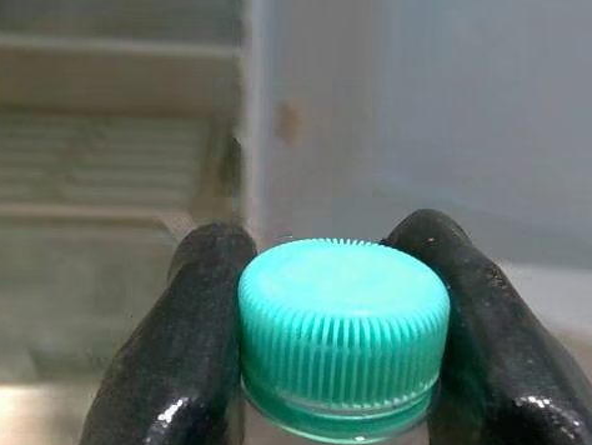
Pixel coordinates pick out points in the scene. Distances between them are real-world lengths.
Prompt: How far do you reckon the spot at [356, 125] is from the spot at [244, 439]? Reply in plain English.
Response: Between the spot at [356, 125] and the spot at [244, 439], the distance is 8.1 in.

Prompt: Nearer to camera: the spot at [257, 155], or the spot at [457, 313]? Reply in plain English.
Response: Comparing how far the spot at [257, 155] and the spot at [457, 313] are from the camera, the nearer is the spot at [457, 313].

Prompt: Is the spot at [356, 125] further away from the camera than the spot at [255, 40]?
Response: yep

